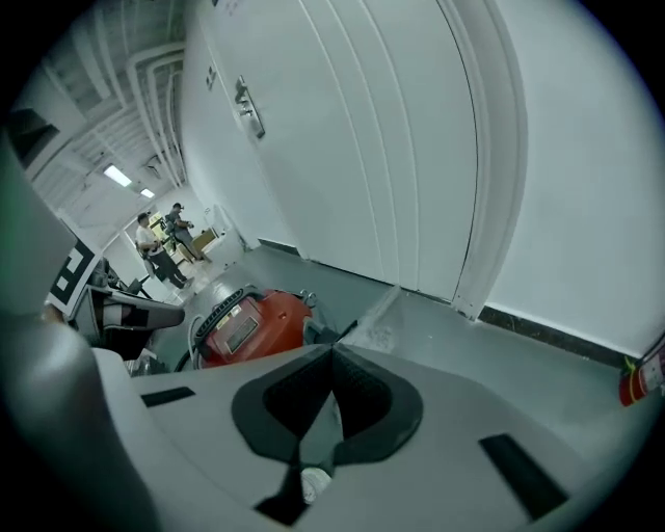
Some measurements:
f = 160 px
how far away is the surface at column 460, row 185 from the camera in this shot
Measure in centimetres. 29.8 cm.
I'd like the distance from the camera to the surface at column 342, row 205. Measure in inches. 23.4 in.
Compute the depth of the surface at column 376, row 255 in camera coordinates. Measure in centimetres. 65.5 cm.
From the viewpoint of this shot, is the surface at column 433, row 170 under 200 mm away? No.
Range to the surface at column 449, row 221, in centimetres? 37.5 cm.
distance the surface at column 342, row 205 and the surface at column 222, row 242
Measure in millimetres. 2488 mm.
